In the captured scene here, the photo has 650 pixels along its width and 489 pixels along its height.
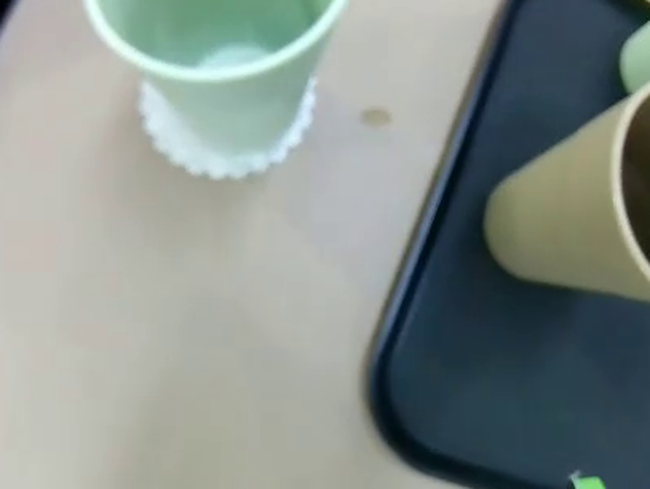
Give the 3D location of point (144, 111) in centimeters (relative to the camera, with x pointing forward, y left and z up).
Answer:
(31.9, 10.3, 7.7)

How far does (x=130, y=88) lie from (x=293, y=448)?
226 mm

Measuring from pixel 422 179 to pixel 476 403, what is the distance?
13.3 cm

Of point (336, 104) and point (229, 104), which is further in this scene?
point (336, 104)

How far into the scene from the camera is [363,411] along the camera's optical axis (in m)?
0.32

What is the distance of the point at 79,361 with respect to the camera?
30.8 centimetres

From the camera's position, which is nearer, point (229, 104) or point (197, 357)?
point (229, 104)

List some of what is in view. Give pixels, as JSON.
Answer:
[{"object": "white scalloped coaster", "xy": [182, 143]}]

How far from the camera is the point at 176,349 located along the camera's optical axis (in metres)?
0.31

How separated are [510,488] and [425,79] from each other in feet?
0.82

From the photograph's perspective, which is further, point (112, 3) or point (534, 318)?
point (534, 318)

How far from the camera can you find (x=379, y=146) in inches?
12.94

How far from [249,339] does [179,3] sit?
0.584 ft

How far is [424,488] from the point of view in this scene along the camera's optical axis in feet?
1.05

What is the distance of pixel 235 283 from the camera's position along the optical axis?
31.8 cm

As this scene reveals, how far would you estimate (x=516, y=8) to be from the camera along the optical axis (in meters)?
0.34

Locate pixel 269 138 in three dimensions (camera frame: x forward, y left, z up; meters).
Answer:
(0.284, 0.028, 0.052)

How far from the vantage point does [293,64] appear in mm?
173
